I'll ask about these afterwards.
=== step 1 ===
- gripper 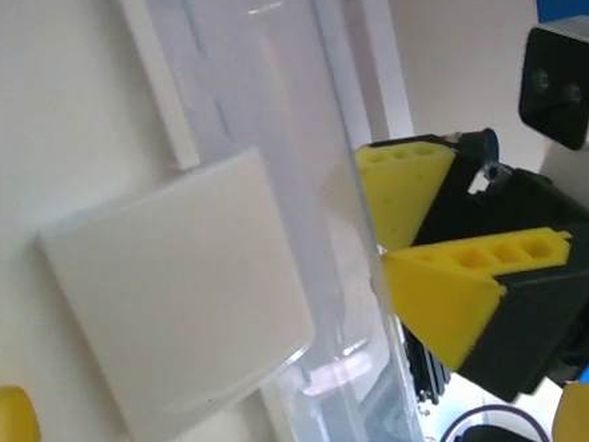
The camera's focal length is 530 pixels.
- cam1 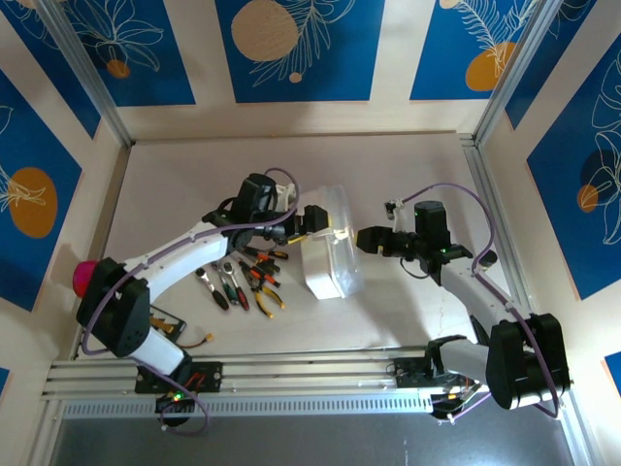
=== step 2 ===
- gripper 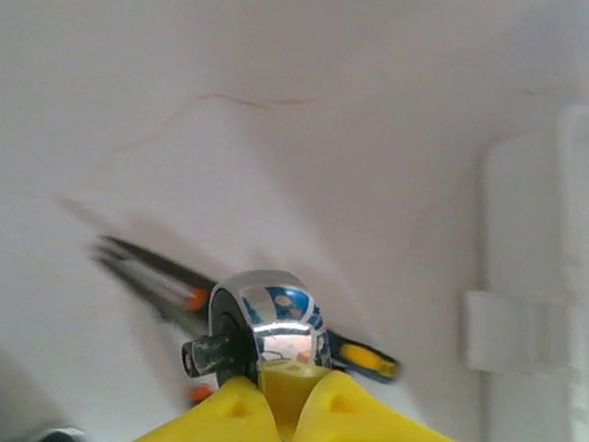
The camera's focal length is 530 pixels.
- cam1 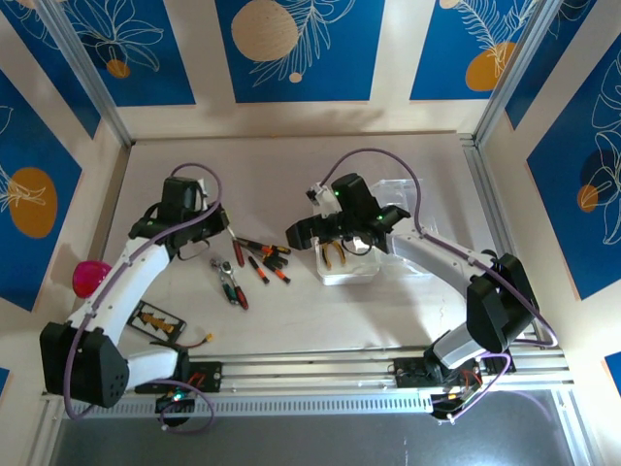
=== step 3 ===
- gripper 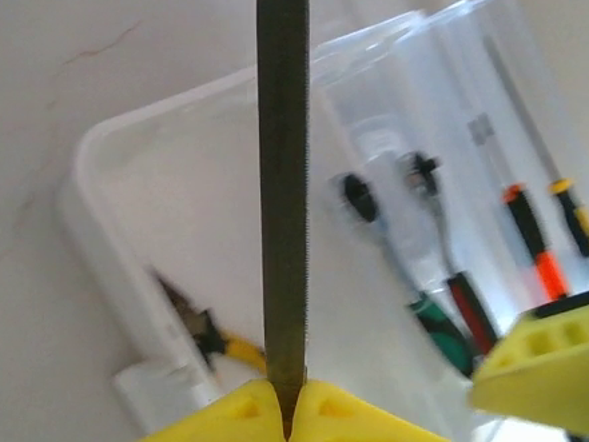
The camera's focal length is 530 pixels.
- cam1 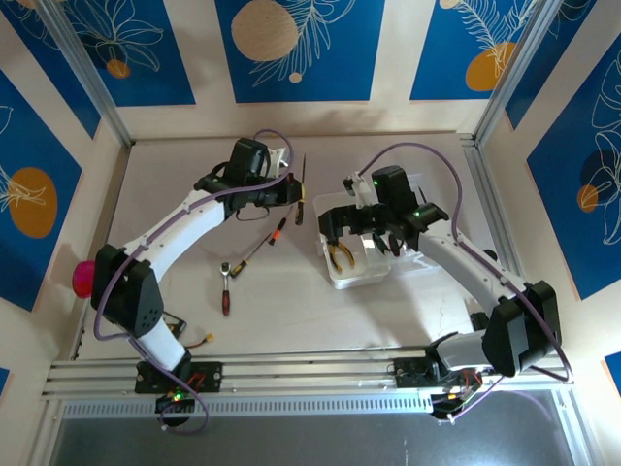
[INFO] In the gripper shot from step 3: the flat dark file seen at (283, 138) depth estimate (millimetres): 73
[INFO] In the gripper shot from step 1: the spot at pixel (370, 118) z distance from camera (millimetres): 508
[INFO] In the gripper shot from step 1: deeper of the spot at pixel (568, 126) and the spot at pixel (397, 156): spot at pixel (397, 156)
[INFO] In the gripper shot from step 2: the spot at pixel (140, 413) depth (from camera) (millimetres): 240
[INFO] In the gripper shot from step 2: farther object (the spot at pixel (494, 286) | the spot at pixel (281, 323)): spot at pixel (494, 286)
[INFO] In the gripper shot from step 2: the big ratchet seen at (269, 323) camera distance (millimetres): 95
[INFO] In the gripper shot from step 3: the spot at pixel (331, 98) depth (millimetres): 305
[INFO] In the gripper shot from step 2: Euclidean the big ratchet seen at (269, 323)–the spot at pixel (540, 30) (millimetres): 412
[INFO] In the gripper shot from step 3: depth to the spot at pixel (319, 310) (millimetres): 366
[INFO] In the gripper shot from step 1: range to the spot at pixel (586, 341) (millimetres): 184
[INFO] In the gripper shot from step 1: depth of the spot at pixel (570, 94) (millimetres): 191
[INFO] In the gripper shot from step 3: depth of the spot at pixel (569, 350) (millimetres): 182
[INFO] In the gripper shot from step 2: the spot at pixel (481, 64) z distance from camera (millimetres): 378
